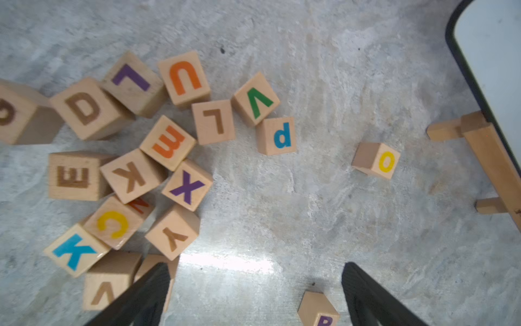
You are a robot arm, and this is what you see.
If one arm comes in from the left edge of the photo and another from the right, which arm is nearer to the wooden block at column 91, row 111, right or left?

left

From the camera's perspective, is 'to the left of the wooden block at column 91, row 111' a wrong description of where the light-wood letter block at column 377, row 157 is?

yes

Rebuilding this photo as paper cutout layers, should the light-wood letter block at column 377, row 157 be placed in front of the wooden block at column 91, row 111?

no

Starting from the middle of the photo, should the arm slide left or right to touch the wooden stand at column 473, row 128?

right

